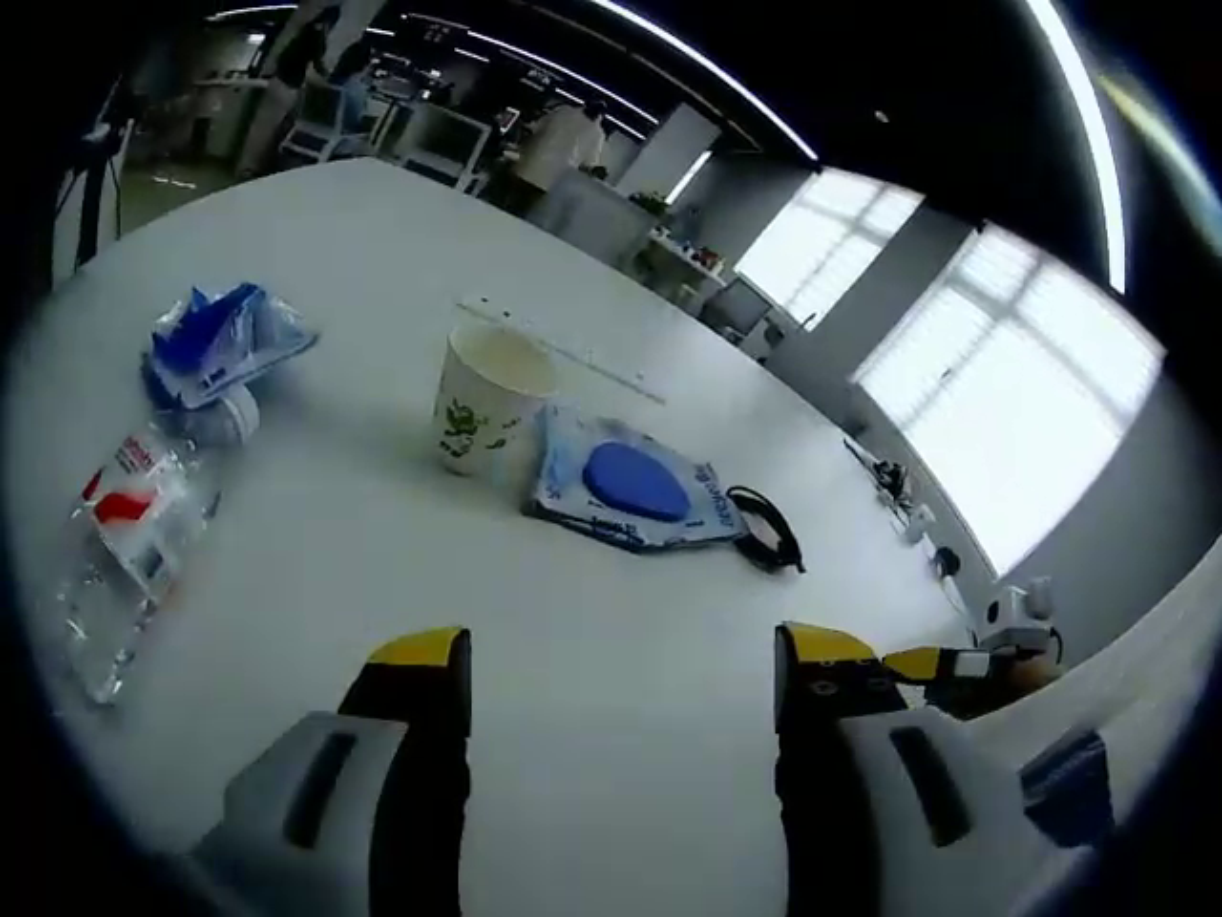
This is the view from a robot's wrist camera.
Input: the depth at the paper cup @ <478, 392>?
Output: Roughly 20.5 centimetres.
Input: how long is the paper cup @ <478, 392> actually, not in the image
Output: Roughly 9.5 centimetres.
